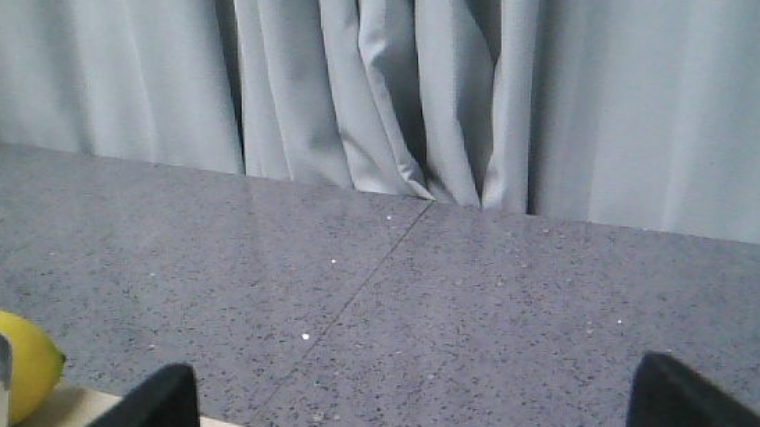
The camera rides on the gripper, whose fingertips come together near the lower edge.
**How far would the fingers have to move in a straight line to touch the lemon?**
272 mm

